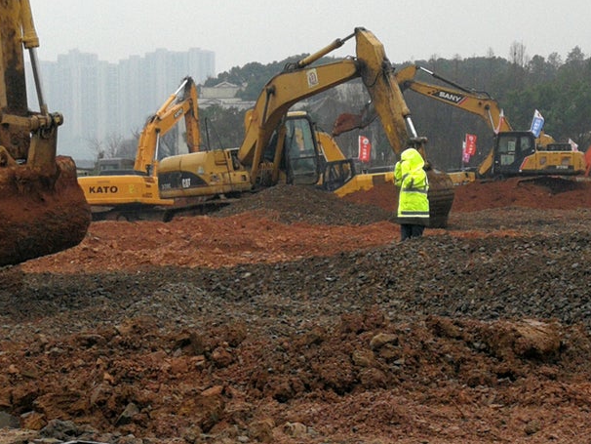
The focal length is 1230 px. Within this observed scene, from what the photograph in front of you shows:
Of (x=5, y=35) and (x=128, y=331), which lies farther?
(x=5, y=35)

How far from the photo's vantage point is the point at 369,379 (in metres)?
8.33

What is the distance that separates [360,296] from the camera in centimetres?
1317

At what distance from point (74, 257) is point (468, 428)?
13043 millimetres

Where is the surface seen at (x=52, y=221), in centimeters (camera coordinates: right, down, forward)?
(-235, -1, 1183)

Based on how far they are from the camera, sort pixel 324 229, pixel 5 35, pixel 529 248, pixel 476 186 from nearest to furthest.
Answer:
pixel 5 35 → pixel 529 248 → pixel 324 229 → pixel 476 186

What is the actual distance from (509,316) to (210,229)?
1222cm

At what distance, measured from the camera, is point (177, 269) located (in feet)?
52.7

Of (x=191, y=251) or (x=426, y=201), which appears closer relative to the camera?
(x=426, y=201)

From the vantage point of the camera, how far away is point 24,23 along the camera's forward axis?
11698mm

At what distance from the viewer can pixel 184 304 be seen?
41.2 feet

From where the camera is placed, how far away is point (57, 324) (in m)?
11.7

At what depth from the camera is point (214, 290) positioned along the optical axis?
14192 mm

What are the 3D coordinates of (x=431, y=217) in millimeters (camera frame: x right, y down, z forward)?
(2239, -81, 20329)

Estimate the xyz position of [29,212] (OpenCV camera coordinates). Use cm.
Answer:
(-254, -9, 1171)

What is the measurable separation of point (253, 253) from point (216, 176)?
7489mm

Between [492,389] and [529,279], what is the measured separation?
4.09 m

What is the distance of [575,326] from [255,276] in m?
5.30

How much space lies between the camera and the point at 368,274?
546 inches

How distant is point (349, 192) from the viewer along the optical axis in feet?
98.5

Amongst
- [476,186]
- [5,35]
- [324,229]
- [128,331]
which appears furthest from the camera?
[476,186]

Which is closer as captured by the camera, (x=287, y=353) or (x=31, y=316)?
(x=287, y=353)

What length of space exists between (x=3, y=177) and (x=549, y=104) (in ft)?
182
